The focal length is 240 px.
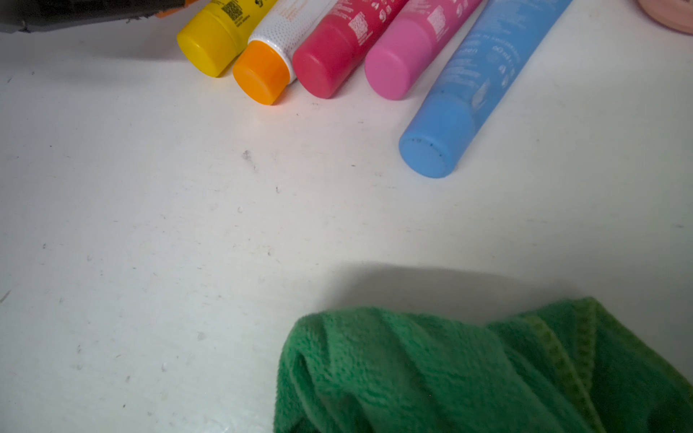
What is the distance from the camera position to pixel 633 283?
95 mm

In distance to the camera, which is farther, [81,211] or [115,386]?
[81,211]

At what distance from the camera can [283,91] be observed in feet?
0.49

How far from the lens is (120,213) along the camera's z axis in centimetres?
13.9

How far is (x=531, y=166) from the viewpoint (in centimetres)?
11.3

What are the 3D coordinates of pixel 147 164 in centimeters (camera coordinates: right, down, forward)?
(-12.1, -2.8, 14.6)

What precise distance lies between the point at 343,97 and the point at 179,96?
0.363ft

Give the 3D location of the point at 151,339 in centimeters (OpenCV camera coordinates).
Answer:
(-9.4, 5.6, 11.6)

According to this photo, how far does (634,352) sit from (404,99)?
12.9 cm

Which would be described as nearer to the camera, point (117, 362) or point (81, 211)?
point (117, 362)

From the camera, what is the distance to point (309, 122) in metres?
0.14

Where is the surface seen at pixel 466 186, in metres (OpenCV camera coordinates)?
(0.056, -0.012, 0.114)

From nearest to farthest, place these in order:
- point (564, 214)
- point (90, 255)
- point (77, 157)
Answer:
point (564, 214)
point (90, 255)
point (77, 157)

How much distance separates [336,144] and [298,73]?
43 mm

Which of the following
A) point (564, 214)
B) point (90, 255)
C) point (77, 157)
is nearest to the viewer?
point (564, 214)

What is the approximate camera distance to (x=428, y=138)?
3.98 inches

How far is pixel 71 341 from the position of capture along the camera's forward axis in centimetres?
12.2

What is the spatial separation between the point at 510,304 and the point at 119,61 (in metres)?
0.28

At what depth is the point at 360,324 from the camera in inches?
2.93

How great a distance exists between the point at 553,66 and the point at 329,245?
144 millimetres

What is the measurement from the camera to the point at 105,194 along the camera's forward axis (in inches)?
5.68

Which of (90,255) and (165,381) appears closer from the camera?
(165,381)

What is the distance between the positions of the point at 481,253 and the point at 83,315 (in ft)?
0.65
